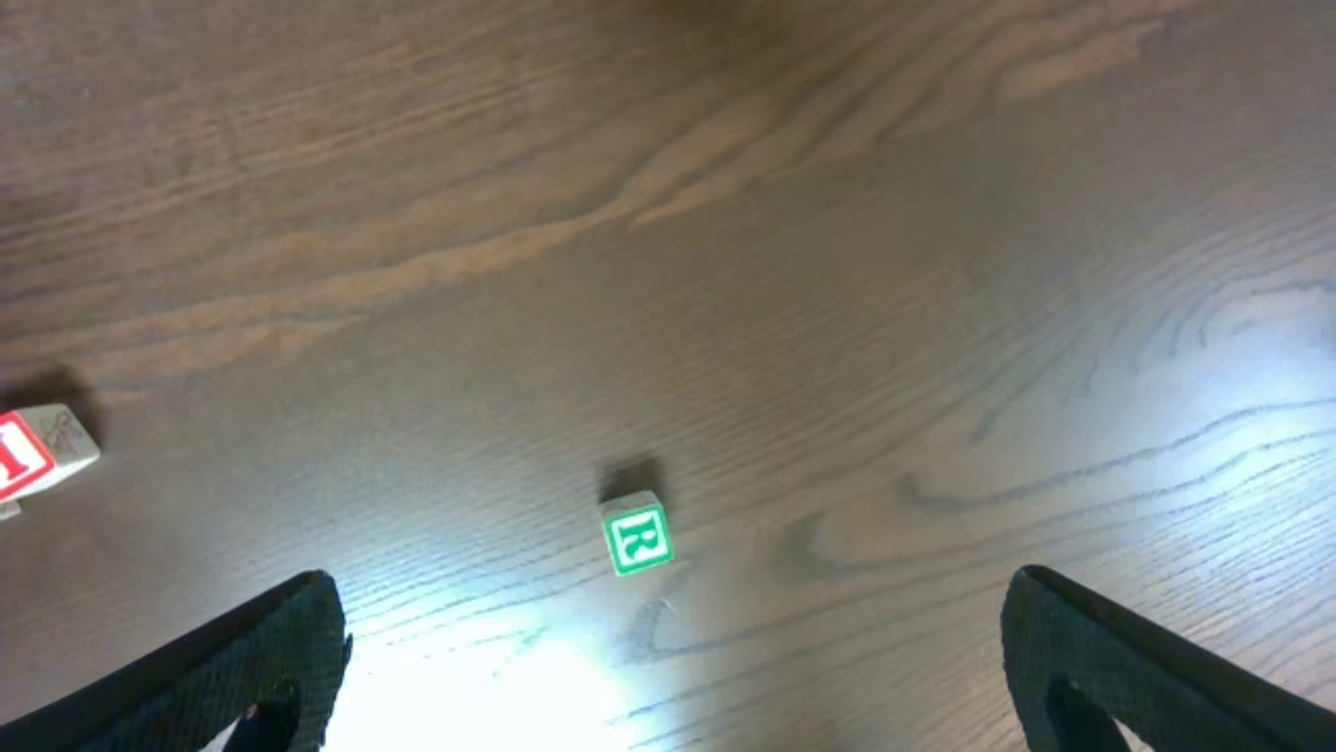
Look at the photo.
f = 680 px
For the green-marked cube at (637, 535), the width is 3 cm.
